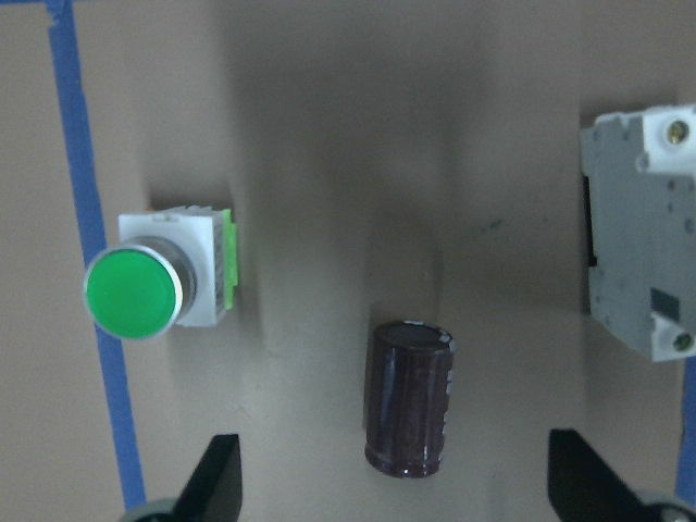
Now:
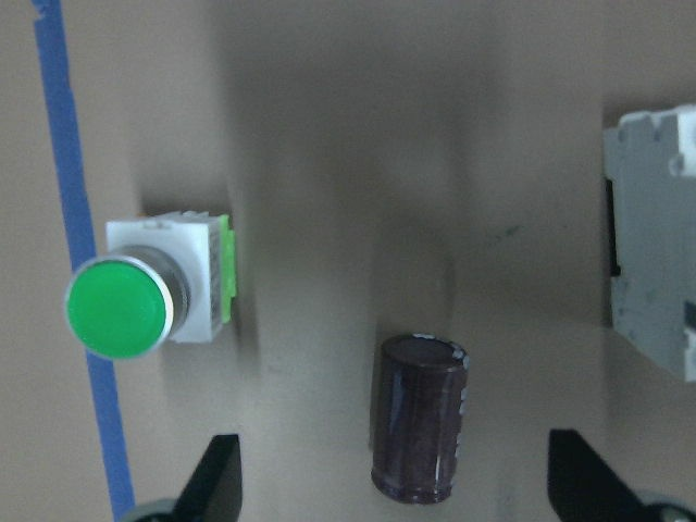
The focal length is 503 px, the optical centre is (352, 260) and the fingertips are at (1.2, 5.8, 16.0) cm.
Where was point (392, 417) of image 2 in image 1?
[383, 396]
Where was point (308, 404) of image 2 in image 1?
[305, 386]
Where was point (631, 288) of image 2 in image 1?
[606, 277]
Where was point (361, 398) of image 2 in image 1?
[355, 381]
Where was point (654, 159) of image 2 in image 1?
[623, 157]
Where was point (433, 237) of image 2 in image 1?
[422, 229]
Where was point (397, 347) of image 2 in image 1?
[388, 332]
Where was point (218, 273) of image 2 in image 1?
[221, 263]
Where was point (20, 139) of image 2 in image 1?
[34, 138]
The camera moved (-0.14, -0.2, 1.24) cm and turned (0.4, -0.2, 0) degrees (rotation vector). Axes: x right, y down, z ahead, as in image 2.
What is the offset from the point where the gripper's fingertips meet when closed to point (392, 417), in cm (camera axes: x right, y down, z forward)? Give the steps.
Same point in image 1: (383, 396)
Lens distortion: small
Corrected for the turn = (383, 396) rotated by (-0.4, 0.2, 0) degrees = (385, 400)
Parallax in y = 400 - 417 = -17 px
Pixels from centre = 400 - 260 = 140 px
Depth = (focal length · move down - pixels from centre · move ahead) / parallax = (503 · (-0.2) - 140 · 1.24) / (-17) = (-100.6 - 173.6) / (-17) = -274.2 / (-17) = 16.1 cm
Right of the camera = (x - centre x) · depth / focal length = (392 - 352) · 16.1 / 503 = 1.3 cm
Down from the camera = (y - centre y) · depth / focal length = (417 - 260) · 16.1 / 503 = 5.0 cm
From the fingertips = (right, down, depth) - fingertips = (1.3, 5.0, 16.1) - (1.2, 5.8, 16.0) = (0.1, -0.8, 0.1) cm
Between the fingers? yes
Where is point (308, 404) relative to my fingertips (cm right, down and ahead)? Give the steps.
Same point in image 1: (305, 386)
Lens distortion: small
Corrected for the turn = (305, 386) rotated by (-0.4, 0.2, 0) degrees = (307, 390)
Parallax in y = 390 - 404 = -14 px
Pixels from centre = 390 - 260 = 130 px
Depth = (focal length · move down - pixels from centre · move ahead) / parallax = (503 · (-0.2) - 130 · 1.24) / (-14) = (-100.6 - 161.2) / (-14) = -261.8 / (-14) = 18.7 cm
Right of the camera = (x - centre x) · depth / focal length = (308 - 352) · 18.7 / 503 = -1.6 cm
Down from the camera = (y - centre y) · depth / focal length = (404 - 260) · 18.7 / 503 = 5.4 cm
From the fingertips = (right, down, depth) - fingertips = (-1.6, 5.4, 18.7) - (1.2, 5.8, 16.0) = (-2.8, -0.4, 2.7) cm
Between the fingers? no
